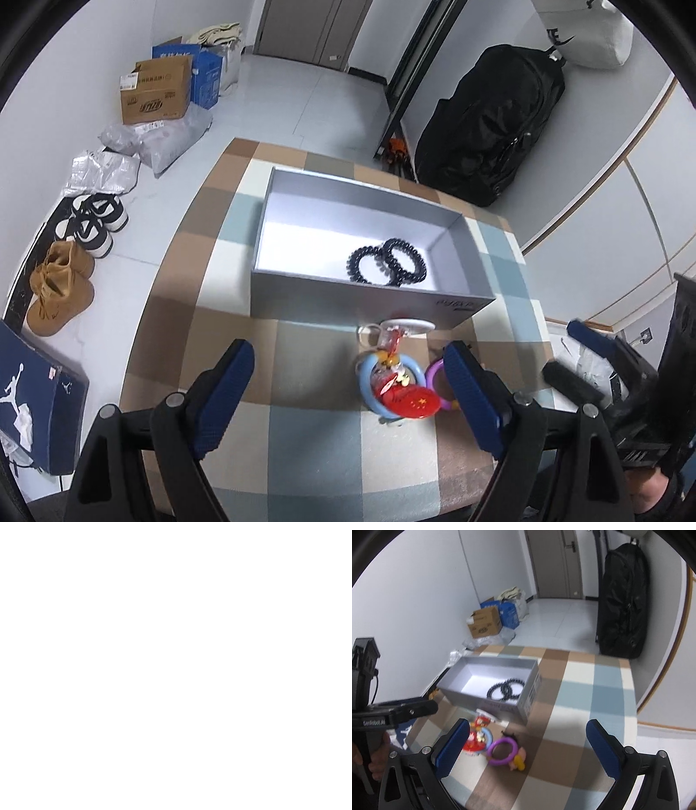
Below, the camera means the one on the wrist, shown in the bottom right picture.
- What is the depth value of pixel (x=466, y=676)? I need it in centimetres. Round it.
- 32 cm
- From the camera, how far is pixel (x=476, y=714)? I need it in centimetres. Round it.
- 24 cm
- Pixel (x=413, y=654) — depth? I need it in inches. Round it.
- 31 in
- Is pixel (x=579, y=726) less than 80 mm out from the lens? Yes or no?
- no
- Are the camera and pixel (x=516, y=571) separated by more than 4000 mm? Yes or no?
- no
